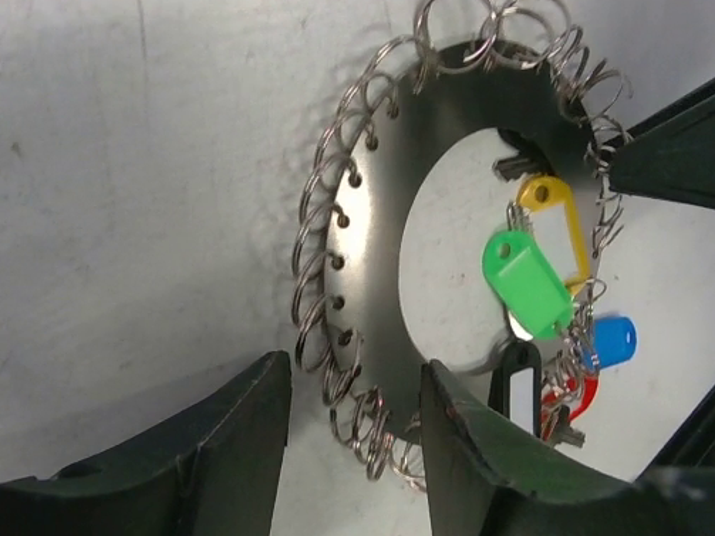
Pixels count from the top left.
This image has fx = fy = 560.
(1) Tell me if the green tag would slide into a 10 millimetres opening without touching the sides.
Solution: no
(2) How far would I have to move to get from the yellow key at column 546, row 196 to the green tag at column 518, row 269 in a straight line? Use mm. Number only.
Solution: 31
(3) What depth would a depth sensor at the camera report for the green tag? Use mm. Number only.
Solution: 204
(4) Give me the range from the camera to the yellow key. Use mm. Number only.
Solution: 209
